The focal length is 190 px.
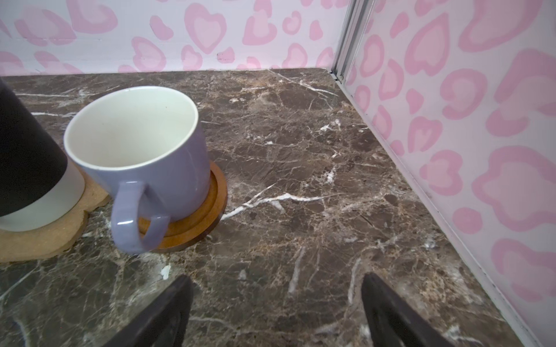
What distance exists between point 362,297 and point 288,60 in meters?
0.458

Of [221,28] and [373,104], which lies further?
[373,104]

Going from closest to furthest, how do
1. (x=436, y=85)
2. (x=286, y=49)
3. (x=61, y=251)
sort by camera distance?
(x=61, y=251) < (x=436, y=85) < (x=286, y=49)

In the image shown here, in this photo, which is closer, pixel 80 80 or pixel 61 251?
pixel 61 251

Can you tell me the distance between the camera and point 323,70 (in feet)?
1.400

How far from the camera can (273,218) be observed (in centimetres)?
21.3

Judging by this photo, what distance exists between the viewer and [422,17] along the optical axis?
0.292 meters

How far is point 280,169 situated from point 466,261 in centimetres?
22.0

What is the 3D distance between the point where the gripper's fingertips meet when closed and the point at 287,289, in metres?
0.094

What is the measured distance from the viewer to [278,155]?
0.268m

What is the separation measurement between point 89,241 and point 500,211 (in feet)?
1.471

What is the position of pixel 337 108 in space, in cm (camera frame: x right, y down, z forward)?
(10.9, -10.6, 34.6)

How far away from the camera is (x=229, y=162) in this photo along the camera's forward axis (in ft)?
0.829

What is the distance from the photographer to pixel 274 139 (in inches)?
11.24

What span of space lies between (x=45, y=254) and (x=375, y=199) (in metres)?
0.331

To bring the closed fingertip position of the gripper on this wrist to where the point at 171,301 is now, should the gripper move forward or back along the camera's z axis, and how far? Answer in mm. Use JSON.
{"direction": "back", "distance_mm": 17}

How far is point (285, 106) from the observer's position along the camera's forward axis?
0.335 m

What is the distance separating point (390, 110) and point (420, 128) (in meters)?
0.069

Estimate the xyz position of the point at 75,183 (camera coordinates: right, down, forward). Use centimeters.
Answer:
(-20.1, 1.0, 19.5)

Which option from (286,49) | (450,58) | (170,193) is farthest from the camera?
(286,49)

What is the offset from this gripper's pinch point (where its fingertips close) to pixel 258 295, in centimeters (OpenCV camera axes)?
(-1.4, 5.0, 7.6)

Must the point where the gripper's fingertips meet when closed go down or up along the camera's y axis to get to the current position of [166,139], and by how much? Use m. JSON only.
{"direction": "up", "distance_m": 0.082}

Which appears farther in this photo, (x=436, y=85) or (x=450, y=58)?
(x=436, y=85)

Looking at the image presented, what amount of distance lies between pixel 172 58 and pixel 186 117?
30.0cm

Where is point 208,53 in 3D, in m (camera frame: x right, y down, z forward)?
(-0.137, -0.228, 0.398)

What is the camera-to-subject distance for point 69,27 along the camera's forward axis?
32.4 centimetres

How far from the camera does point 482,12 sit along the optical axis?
0.750 ft
